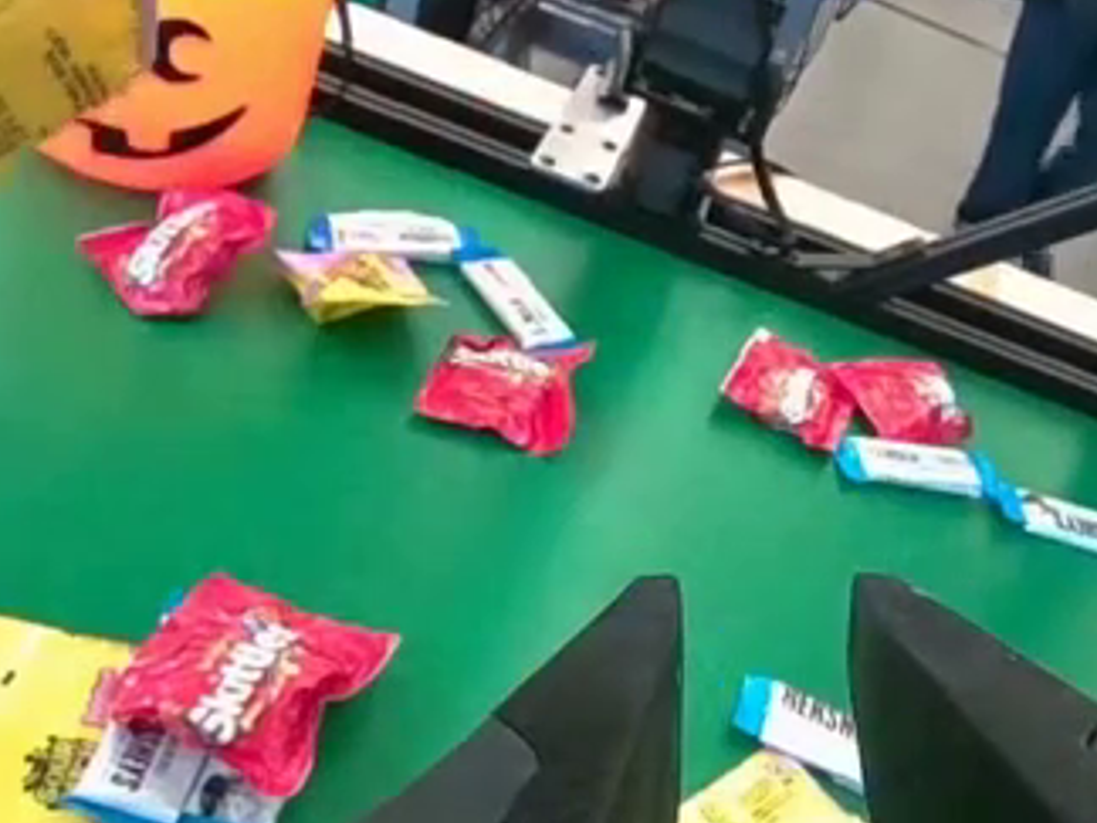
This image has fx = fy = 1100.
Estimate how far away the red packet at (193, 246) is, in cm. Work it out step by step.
True size ≈ 7.9 cm
Edges: (116, 287), (269, 207)
Size in pixels = √((269 - 116)² + (287 - 207)²) = 173 px
Depth = focal length · true size / size in pixels = 1100 · 7.9 / 173 = 50.2 cm
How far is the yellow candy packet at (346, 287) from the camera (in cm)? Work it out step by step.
True size ≈ 6.3 cm
Edges: (296, 287), (428, 287)
Size in pixels = 428 - 296 = 132 px
Depth = focal length · true size / size in pixels = 1100 · 6.3 / 132 = 52.5 cm
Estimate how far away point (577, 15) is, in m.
2.643
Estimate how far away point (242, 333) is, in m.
0.513
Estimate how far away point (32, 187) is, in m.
0.538
